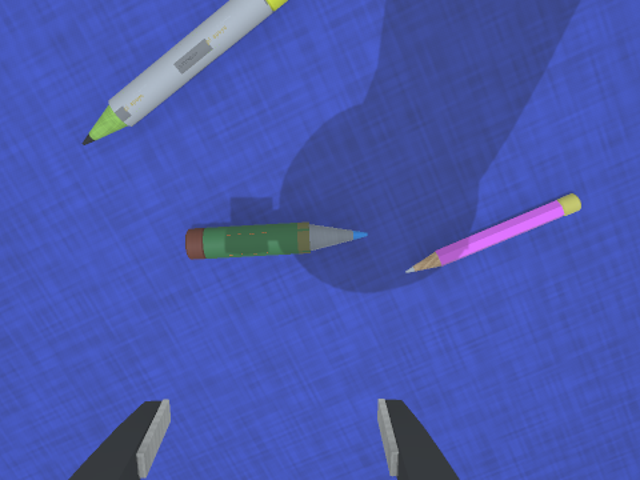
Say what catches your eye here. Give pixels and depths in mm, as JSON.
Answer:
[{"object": "pencil", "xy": [500, 232], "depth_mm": 284}, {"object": "marker", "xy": [263, 240], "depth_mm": 276}]

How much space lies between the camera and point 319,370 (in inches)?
12.45

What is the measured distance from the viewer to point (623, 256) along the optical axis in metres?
0.299

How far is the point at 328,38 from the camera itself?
0.266 meters

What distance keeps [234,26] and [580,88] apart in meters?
0.189

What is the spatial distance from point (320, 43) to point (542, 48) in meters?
0.119

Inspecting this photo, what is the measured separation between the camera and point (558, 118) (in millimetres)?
278

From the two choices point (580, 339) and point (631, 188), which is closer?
point (631, 188)

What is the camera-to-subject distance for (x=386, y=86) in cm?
27.3

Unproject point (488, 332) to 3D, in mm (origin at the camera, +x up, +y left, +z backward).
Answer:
(-58, -105, -311)

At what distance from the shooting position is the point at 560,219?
0.293 metres

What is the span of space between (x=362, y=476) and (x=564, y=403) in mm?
141

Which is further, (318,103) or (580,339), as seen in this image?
(580,339)

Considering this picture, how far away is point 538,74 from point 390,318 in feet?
0.530

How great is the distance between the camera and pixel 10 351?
1.020ft

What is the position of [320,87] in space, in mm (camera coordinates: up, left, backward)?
(84, 0, -273)

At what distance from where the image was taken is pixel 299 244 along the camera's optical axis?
0.907ft

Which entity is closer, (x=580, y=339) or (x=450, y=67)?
(x=450, y=67)
